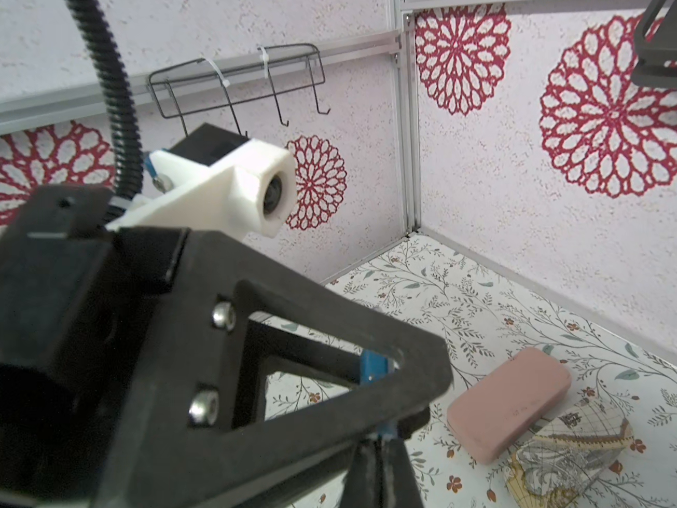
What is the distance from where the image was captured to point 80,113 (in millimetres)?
460

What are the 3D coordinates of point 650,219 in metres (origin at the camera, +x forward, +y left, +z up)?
(0.421, -0.423, 0.045)

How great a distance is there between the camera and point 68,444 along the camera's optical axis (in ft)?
0.248

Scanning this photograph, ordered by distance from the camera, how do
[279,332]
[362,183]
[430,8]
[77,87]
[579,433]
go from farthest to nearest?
1. [362,183]
2. [430,8]
3. [77,87]
4. [579,433]
5. [279,332]

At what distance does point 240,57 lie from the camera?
525 millimetres

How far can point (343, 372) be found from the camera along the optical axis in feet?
0.397

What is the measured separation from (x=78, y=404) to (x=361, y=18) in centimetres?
68.7

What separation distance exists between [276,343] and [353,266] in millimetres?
671

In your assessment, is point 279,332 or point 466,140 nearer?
point 279,332

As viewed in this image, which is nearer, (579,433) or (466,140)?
(579,433)

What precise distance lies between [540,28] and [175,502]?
604 mm

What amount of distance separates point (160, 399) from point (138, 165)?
0.359ft

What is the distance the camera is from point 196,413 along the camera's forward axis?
0.252 ft

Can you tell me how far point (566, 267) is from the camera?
0.549 metres

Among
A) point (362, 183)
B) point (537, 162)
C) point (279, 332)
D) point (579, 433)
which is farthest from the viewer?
point (362, 183)

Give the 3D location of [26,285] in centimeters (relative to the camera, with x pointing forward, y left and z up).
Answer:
(7.3, 5.8, -0.6)

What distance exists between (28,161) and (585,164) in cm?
73.1

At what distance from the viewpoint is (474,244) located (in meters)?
0.712

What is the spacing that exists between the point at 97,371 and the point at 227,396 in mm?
26

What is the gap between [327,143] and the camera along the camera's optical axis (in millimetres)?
671

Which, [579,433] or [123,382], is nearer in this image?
[123,382]

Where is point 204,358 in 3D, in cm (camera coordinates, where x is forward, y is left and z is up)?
(8.3, 3.0, -2.2)

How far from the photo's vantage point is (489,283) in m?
0.609
